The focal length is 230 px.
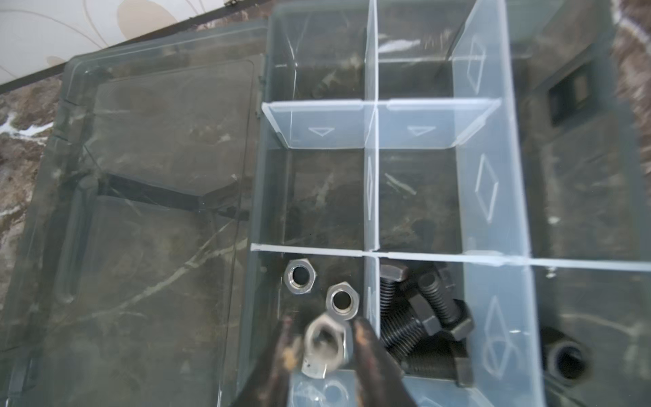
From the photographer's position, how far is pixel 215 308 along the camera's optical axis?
16.8 centimetres

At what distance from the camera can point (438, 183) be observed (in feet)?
0.54

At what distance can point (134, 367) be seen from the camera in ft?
0.55

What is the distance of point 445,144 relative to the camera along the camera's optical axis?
15.9 centimetres

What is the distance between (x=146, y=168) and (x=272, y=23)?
0.491ft

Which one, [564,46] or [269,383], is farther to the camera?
[564,46]

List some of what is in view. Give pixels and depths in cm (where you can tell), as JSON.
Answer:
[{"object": "black nut", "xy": [564, 359], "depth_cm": 12.8}, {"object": "blurred silver nut", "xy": [326, 347]}, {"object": "grey organizer box", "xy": [493, 197], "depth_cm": 11.9}]

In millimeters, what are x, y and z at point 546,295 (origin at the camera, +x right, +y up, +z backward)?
(142, -56, -145)

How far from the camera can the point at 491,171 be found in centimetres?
12.1

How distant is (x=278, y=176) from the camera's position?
0.17 m

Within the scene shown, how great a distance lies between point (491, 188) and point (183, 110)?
236 mm

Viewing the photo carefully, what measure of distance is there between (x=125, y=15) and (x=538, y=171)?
390mm

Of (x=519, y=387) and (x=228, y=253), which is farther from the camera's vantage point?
(x=228, y=253)

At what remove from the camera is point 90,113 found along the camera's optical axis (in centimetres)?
21.0

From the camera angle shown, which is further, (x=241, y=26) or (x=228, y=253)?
(x=241, y=26)

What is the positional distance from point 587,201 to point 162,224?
1.020 feet

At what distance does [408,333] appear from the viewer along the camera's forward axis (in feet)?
0.43

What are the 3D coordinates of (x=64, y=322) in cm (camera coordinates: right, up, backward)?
(-20.3, -8.9, -17.9)
